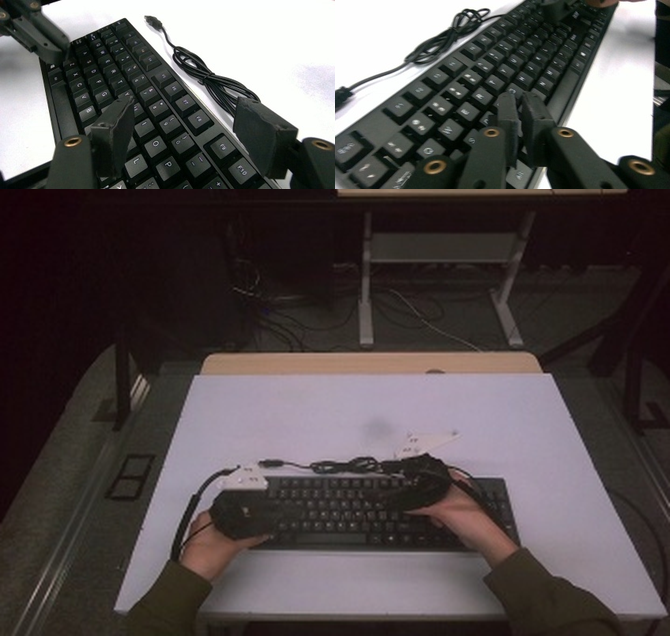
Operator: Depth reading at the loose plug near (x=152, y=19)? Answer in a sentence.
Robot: From where the picture was taken, the loose plug near (x=152, y=19) is about 25.8 centimeters away.
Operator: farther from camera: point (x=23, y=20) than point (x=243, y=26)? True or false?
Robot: false
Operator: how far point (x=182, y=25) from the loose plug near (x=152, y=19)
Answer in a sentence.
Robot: The distance from point (x=182, y=25) to the loose plug near (x=152, y=19) is 4.6 centimeters.
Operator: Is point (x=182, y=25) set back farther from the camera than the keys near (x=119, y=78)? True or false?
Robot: true
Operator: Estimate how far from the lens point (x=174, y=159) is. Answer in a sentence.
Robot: Relative to the camera, point (x=174, y=159) sits at a depth of 12.4 centimeters.
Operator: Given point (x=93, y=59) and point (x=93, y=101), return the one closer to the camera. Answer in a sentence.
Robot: Of point (x=93, y=59) and point (x=93, y=101), the camera is closer to point (x=93, y=101).
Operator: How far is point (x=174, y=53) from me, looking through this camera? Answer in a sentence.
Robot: The range from the camera to point (x=174, y=53) is 21.1 centimeters.
